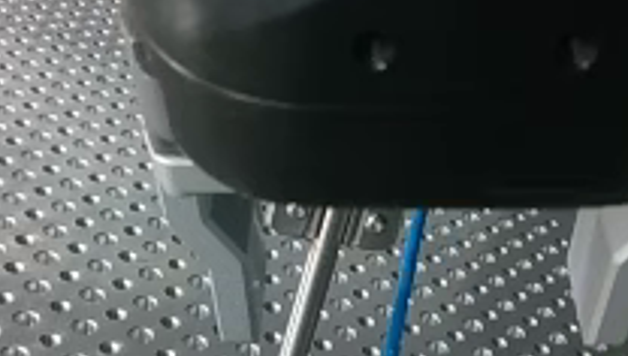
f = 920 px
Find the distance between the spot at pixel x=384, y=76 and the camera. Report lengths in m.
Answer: about 0.086 m
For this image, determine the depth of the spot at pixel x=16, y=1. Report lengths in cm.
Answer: about 59.8 cm
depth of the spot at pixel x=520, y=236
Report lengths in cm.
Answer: about 48.0 cm
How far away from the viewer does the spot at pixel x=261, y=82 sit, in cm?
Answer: about 8.8 cm
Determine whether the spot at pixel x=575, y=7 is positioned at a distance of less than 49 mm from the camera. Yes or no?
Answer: no
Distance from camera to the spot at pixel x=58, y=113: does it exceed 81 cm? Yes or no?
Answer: no
